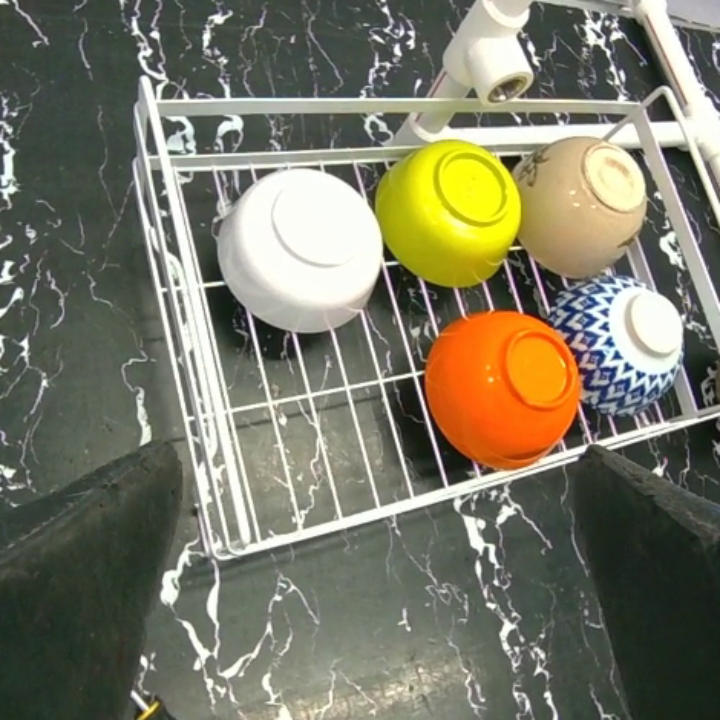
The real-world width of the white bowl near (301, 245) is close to 0.102 meters.
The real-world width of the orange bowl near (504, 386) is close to 0.107 meters.
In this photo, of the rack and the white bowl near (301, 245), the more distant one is the rack.
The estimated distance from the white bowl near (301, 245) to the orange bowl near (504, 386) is 0.156 meters.
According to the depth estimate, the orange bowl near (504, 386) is 0.428 meters from the camera.
